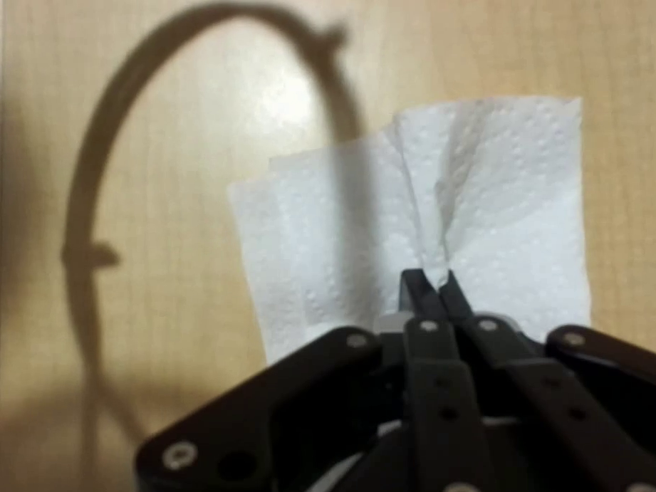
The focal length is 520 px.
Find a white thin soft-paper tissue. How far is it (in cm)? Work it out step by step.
Location: (444, 194)
Edges: (241, 241), (581, 213)
Span in pixels = √((581 - 241)² + (241 - 213)²) = 341 px
Physical span ≈ 11.2 cm
Depth = focal length · physical span / span in pixels = 520 · 11.2 / 341 = 17.1 cm
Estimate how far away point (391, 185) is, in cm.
16.5
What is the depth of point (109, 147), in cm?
18.6
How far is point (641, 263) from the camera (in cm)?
16.9
